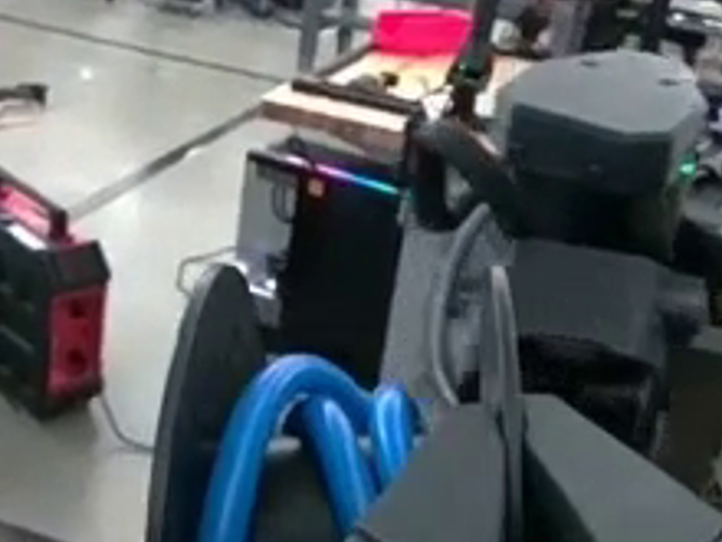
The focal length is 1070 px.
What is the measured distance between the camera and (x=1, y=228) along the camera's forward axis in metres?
2.391

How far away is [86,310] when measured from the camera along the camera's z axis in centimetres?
238.7

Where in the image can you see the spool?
(201, 451)

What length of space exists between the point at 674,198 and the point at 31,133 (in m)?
4.085

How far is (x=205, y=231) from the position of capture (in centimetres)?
355.1

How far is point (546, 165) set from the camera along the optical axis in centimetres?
31.3

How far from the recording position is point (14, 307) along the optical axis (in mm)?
2402

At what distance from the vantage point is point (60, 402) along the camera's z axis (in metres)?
2.424

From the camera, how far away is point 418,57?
2896 millimetres

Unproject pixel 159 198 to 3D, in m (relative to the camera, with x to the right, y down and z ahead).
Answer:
(-0.700, -0.253, 3.756)

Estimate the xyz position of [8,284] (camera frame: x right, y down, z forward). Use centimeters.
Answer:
(-78.2, 2.9, 240.7)

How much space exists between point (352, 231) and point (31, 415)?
873mm

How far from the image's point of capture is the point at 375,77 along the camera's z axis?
8.623 feet
